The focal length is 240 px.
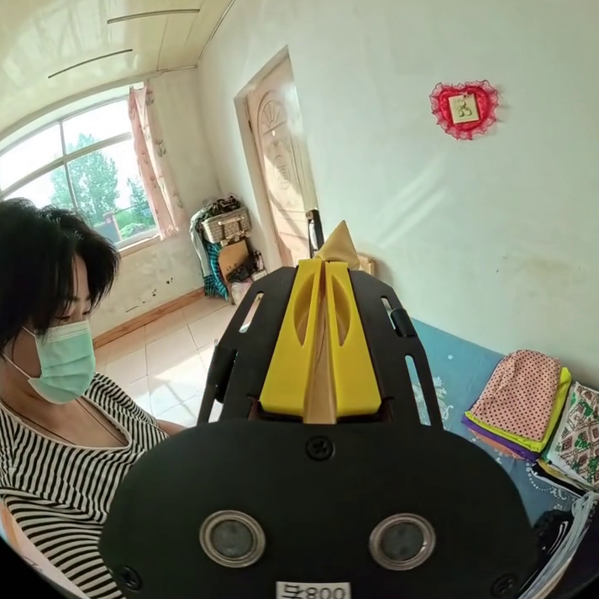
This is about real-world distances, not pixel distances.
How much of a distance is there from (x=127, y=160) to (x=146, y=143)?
331mm

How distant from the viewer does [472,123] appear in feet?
1.678

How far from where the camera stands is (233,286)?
2.447m

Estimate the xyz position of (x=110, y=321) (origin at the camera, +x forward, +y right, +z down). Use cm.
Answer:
(234.9, -228.4, 33.9)

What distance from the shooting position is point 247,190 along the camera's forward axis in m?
2.088

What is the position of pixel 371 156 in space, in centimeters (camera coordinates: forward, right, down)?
(93.0, 33.4, -65.9)

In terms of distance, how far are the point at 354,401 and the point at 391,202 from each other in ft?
3.671

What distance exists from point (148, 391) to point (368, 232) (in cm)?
214.8

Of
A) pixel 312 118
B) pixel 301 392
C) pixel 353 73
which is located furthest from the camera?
pixel 312 118

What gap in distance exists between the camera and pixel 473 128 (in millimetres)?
521

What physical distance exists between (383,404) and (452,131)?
964 mm

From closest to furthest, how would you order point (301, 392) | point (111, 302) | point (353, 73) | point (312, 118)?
point (301, 392)
point (353, 73)
point (312, 118)
point (111, 302)

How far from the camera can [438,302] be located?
41.18 inches

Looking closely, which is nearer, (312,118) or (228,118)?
(312,118)

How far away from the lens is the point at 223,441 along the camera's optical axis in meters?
0.051

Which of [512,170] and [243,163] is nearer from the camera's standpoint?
[512,170]

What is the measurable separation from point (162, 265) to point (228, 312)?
3.319ft

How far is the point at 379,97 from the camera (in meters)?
0.719

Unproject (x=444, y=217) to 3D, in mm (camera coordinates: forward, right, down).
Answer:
(805, 594, -322)

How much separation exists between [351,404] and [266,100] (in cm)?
201.4

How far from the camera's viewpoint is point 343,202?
4.083ft

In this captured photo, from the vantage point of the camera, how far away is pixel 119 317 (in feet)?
7.906
